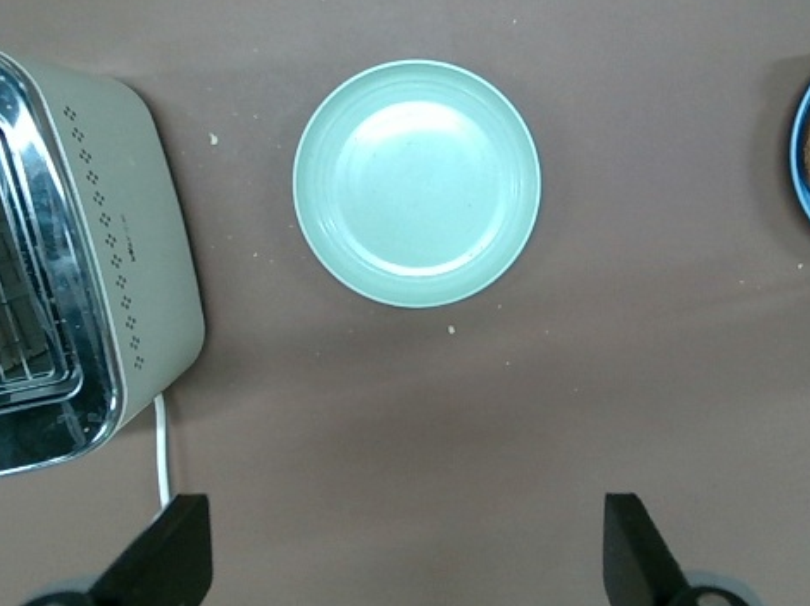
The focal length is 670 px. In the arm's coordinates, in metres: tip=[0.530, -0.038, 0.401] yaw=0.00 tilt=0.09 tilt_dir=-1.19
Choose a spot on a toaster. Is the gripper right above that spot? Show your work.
Toaster: at (35, 186)
Where the gripper would land: (423, 248)
Gap right in the image ≈ -0.213 m
Gap up in the image ≈ 0.068 m
Image right, in the arm's axes = (cos(yaw), sin(yaw)) = (cos(0.00), sin(0.00)) = (1.000, 0.000)
Image up, in the arm's axes = (-sin(yaw), cos(yaw)) = (0.000, 1.000)
Move = gap right × image right + gap up × image up = -0.213 × (1.000, 0.000) + 0.068 × (0.000, 1.000) = (-0.213, 0.068) m
Goal = tip + move = (0.530, -0.038) + (-0.213, 0.068) = (0.317, 0.030) m
Distance to move = √((-0.213)² + 0.068²) = 0.224 m
Lined up (within 0.02 m)? 0.224 ≥ 0.02, so no
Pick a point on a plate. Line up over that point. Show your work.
Plate: at (417, 179)
Where the gripper would land: (423, 248)
Gap right in the image ≈ -0.003 m
Gap up in the image ≈ 0.057 m
Image right, in the arm's axes = (cos(yaw), sin(yaw)) = (cos(0.00), sin(0.00)) = (1.000, 0.000)
Image up, in the arm's axes = (-sin(yaw), cos(yaw)) = (0.000, 1.000)
Move = gap right × image right + gap up × image up = -0.003 × (1.000, 0.000) + 0.057 × (0.000, 1.000) = (-0.003, 0.057) m
Goal = tip + move = (0.530, -0.038) + (-0.003, 0.057) = (0.527, 0.019) m
Distance to move = √((-0.003)² + 0.057²) = 0.057 m
Lined up before moving (within 0.02 m)? 0.057 ≥ 0.02, so no
